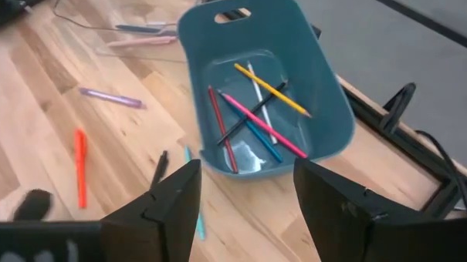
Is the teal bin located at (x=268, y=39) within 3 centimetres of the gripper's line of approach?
no

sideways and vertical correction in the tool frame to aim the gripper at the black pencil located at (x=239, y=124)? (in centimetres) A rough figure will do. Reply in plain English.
Aligning the claw with the black pencil located at (x=239, y=124) in gripper coordinates takes 2 centimetres right and 9 centimetres down.

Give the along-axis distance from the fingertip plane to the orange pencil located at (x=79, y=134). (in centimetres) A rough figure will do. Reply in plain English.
The approach-axis offset between the TCP and the orange pencil located at (x=79, y=134) is 31 centimetres.

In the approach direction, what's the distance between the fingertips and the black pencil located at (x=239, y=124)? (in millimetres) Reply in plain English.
The gripper's remaining advance to be level with the black pencil located at (x=239, y=124) is 294 millimetres.

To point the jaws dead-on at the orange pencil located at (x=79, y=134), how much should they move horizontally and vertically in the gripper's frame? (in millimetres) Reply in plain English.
The alignment correction needed for the orange pencil located at (x=79, y=134) in the gripper frame is 264 millimetres left and 114 millimetres down.

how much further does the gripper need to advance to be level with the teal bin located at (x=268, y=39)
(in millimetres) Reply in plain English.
In the pointing direction, the distance still to close between the jaws and the teal bin located at (x=268, y=39) is 381 millimetres.

